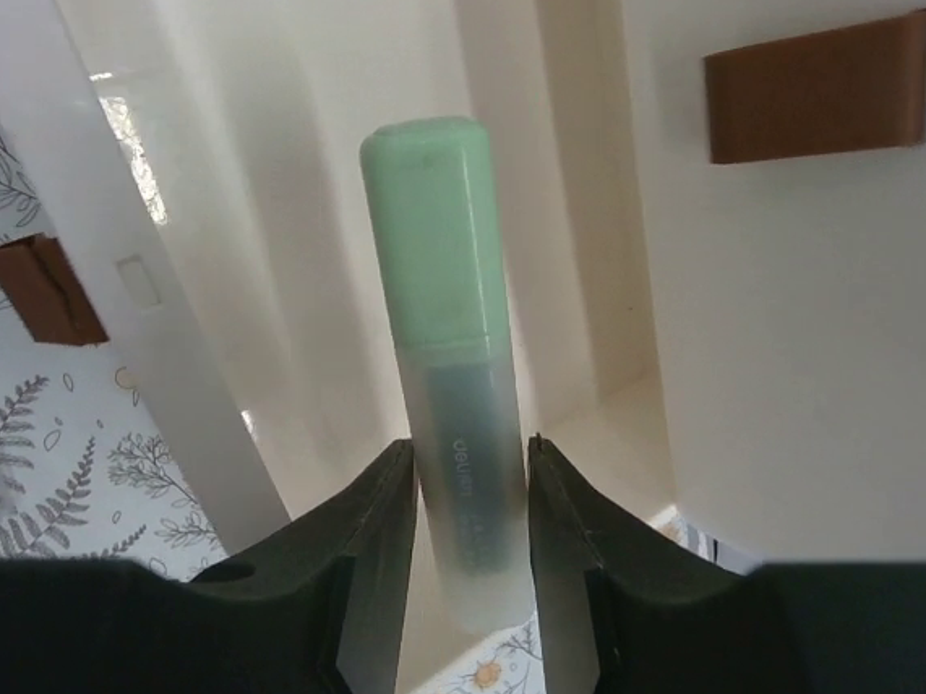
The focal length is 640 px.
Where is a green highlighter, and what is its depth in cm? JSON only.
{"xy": [428, 174], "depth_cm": 10.7}
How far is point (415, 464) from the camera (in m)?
0.134
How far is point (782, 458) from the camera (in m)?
0.166
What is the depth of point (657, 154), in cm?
16.5
